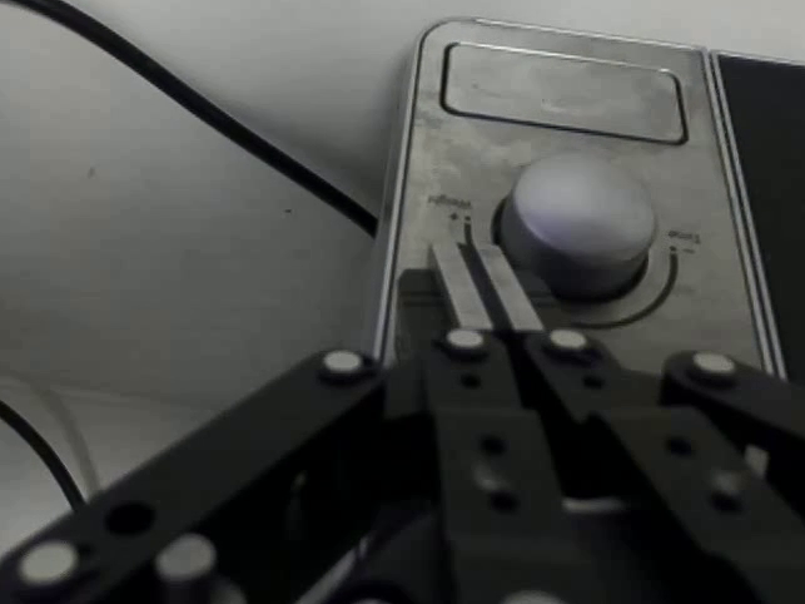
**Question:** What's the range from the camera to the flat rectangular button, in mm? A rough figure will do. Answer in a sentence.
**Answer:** I'd say 218 mm.

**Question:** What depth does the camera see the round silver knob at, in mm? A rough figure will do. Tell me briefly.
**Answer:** About 177 mm.

